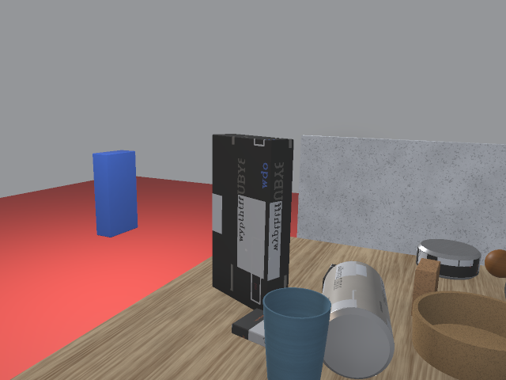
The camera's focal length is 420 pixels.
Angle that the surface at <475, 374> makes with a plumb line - 5 degrees
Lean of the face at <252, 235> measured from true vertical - 0 degrees
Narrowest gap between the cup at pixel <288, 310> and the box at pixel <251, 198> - 0.095 metres
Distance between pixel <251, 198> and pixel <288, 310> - 0.143 metres
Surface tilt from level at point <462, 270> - 90 degrees
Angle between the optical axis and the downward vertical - 79 degrees
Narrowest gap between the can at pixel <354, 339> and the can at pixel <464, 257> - 0.168 metres
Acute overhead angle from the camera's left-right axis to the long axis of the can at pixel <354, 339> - 77 degrees
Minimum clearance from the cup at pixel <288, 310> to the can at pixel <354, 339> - 0.006 metres
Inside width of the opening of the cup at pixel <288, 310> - 0.051 metres
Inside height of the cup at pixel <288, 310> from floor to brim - 0.076 metres
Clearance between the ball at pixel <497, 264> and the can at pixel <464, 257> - 0.006 metres
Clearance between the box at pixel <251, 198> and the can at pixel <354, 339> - 0.040 metres
